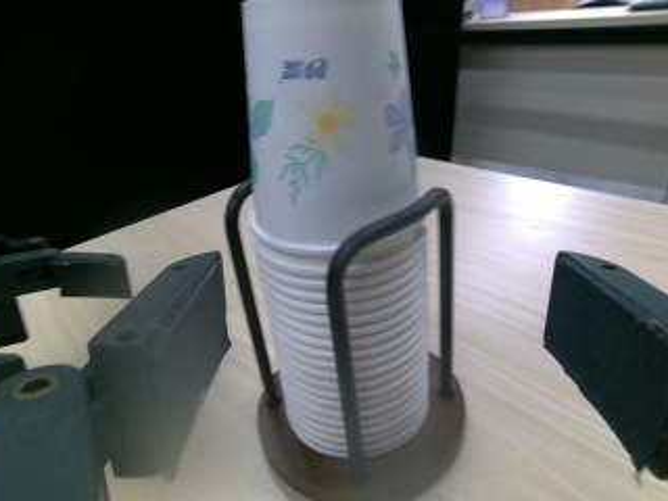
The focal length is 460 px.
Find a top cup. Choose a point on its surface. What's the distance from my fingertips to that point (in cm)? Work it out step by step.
Where the fingertips would meet: pixel (381, 276), depth ~ 11.2 cm
Top cup: pixel (326, 61), depth ~ 13.8 cm
Forward = object depth - fingertip depth = 13.8 - 11.2 = 2.6 cm
Right of the fingertips ~ -1.5 cm
Down from the fingertips ~ -6.4 cm
Total distance = sqrt(forward**2 + right**2 + down**2) = sqrt(2.6**2 + (-1.5)**2 + (-6.4)**2) = 7.1 cm
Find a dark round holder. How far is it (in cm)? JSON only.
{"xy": [391, 474], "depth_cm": 19.6}
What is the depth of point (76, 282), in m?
0.236
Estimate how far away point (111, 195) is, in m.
0.689
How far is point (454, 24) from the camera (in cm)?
130.2
